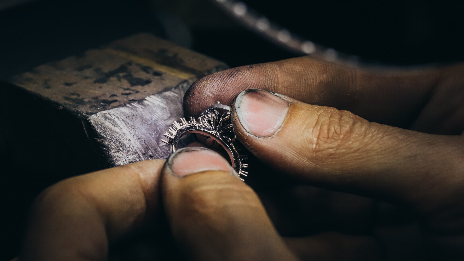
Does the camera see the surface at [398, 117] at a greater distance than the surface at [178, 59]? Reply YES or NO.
NO
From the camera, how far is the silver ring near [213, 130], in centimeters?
11.2 cm
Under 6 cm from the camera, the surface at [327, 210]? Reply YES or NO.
NO
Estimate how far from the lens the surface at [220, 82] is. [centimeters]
11.8 cm
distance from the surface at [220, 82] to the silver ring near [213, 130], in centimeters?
1.5 cm
